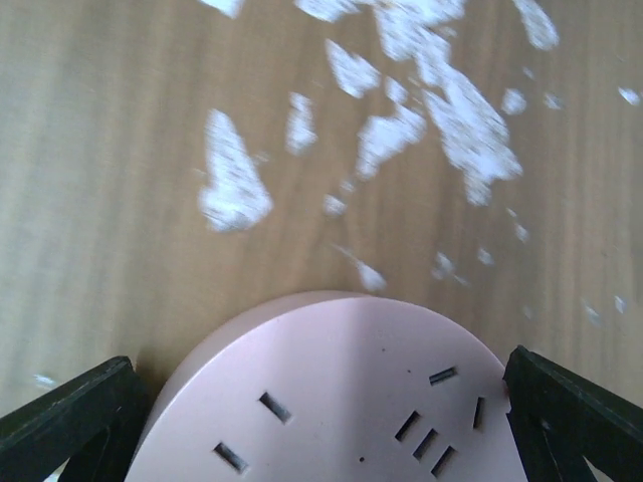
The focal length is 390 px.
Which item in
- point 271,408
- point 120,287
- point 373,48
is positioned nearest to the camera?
point 271,408

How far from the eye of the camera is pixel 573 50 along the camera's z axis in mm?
152

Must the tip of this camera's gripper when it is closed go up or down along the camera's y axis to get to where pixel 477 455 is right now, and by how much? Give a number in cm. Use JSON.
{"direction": "down", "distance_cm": 1.7}

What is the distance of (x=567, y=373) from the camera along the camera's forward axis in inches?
3.04

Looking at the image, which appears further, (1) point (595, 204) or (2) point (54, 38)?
(1) point (595, 204)

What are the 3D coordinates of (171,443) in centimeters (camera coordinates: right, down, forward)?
(-3.0, 3.9, 7.6)

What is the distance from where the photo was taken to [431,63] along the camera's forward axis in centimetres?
13.3

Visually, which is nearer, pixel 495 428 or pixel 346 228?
pixel 495 428

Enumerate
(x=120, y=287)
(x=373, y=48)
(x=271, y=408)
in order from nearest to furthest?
(x=271, y=408), (x=120, y=287), (x=373, y=48)

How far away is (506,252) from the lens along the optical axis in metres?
0.135

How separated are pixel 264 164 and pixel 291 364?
59 mm

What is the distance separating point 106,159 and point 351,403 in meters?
0.087

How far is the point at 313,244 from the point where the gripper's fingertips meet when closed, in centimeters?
3.9

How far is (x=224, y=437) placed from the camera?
0.078m

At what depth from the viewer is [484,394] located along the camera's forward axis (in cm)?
9.3

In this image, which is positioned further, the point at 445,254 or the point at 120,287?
the point at 445,254

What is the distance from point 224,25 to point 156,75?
2.5 centimetres

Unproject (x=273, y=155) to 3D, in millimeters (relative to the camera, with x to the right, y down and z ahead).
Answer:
(-14, -26, 115)

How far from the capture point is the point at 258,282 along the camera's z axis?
11.1 cm

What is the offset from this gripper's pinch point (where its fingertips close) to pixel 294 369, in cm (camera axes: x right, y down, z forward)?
(-0.6, -0.6, -1.3)

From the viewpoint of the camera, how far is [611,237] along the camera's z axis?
0.149 m

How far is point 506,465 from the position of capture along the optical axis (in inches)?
3.65

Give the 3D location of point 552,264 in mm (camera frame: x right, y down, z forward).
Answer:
(82, 8, 140)

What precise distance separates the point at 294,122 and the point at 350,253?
4.3 centimetres

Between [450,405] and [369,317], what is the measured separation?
2.8cm

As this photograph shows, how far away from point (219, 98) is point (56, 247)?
5.8 centimetres

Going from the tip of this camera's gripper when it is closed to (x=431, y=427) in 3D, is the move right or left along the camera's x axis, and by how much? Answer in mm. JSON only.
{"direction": "right", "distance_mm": 24}
